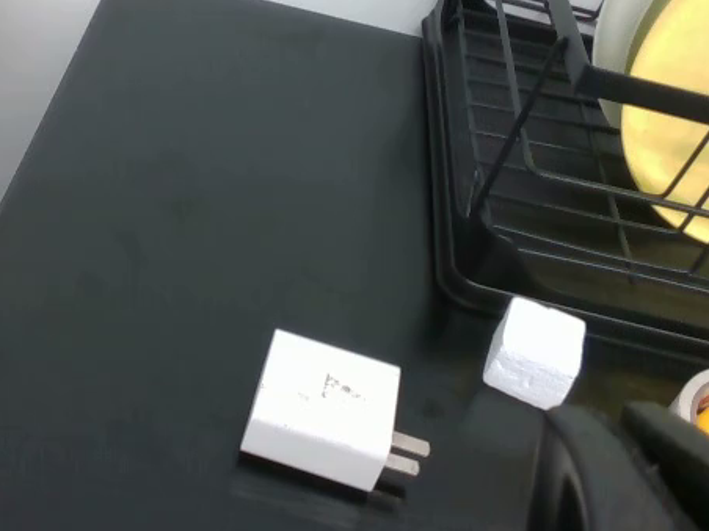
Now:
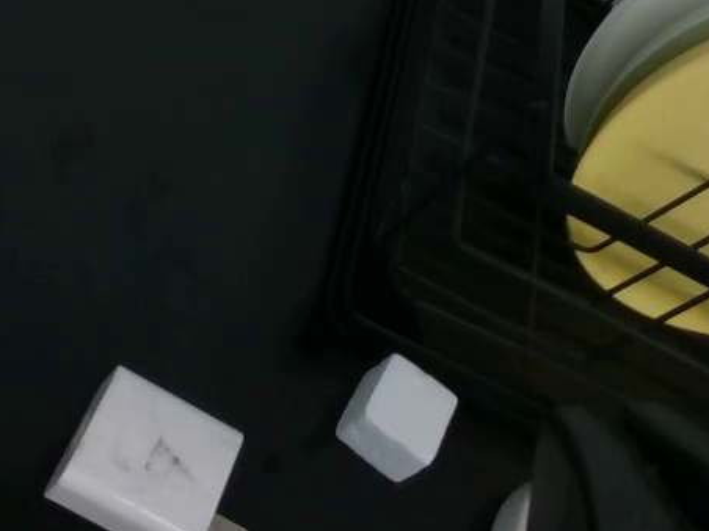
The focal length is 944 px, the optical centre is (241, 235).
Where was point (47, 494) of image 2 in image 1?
[243, 445]
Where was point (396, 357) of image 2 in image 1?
[516, 299]
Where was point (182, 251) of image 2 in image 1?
[302, 266]
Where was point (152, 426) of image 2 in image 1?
[318, 368]
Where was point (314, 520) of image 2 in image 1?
[487, 448]
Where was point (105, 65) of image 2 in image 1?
[198, 150]
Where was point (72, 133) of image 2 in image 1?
[185, 199]
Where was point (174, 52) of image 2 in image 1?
[251, 134]
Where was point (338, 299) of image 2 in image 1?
[449, 279]
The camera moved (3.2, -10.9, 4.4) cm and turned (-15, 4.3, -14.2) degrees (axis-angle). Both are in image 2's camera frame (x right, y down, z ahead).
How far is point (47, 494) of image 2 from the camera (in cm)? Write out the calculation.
Match in image 1: (243, 445)
Lens distortion: small
Without the rotation = (243, 445) rotated by (15, -4.3, 14.2) degrees = (153, 183)
Parallax in y = 183 - 494 = -311 px
Pixels from centre = 183 - 235 = -52 px
Depth = (focal length * move down - pixels from centre * move ahead) / parallax = (944 * (-10.9) - (-52) * 4.4) / (-311) = (-10289.6 - (-228.8)) / (-311) = -10060.8 / (-311) = 32.3 cm
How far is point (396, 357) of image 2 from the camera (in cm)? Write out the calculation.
Match in image 1: (516, 299)
Lens distortion: small
Without the rotation = (516, 299) rotated by (15, -4.3, 14.2) degrees = (450, 110)
Parallax in y = 110 - 357 = -247 px
Pixels from centre = 110 - 235 = -125 px
Depth = (focal length * move down - pixels from centre * move ahead) / parallax = (944 * (-10.9) - (-125) * 4.4) / (-247) = (-10289.6 - (-550)) / (-247) = -9739.6 / (-247) = 39.4 cm
